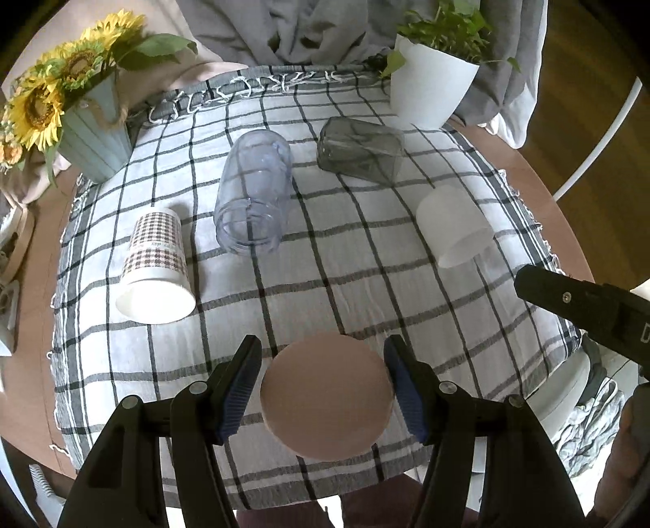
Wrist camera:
[request] Estimate depth: the surface at x=221, y=141. A rough figure will do. Tell me briefly.
[reply] Roughly 30 centimetres.
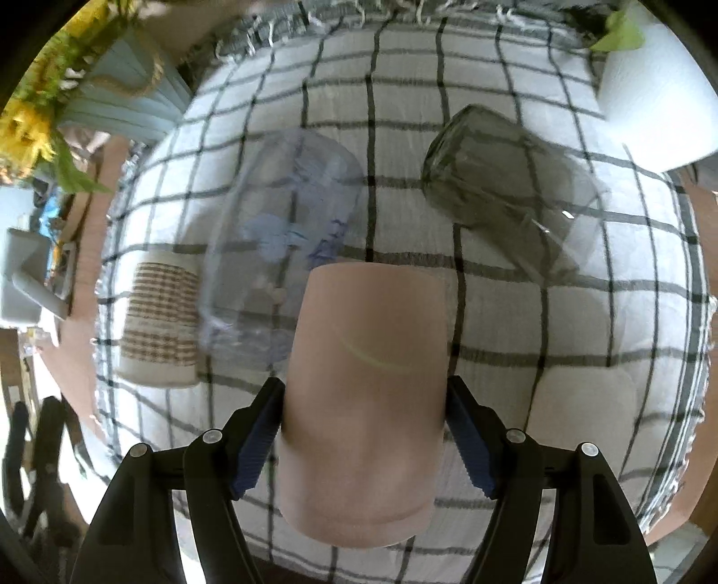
[request] Estimate depth: the surface at x=515, y=233. A rough figure will do. Tell me briefly.
[reply] Roughly 11 centimetres.
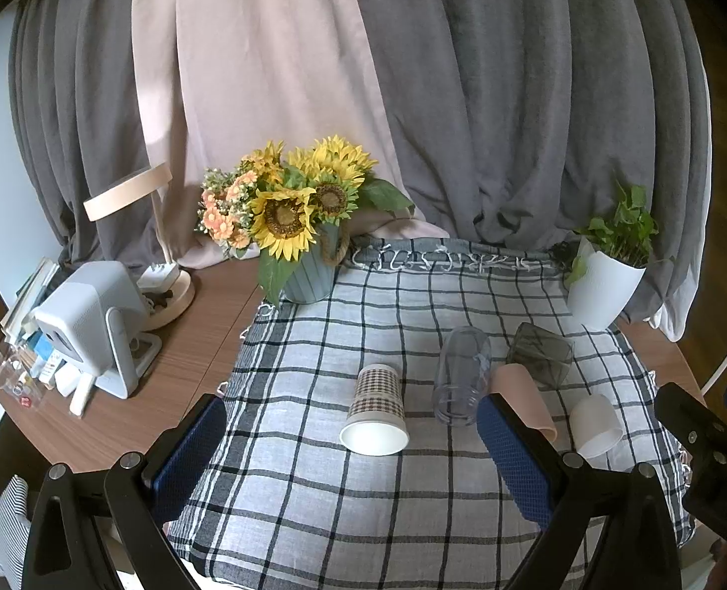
[request] Estimate depth: the surface at x=259, y=214. A rough figure will do. Tell me briefly.
[reply] Roughly 36 centimetres.
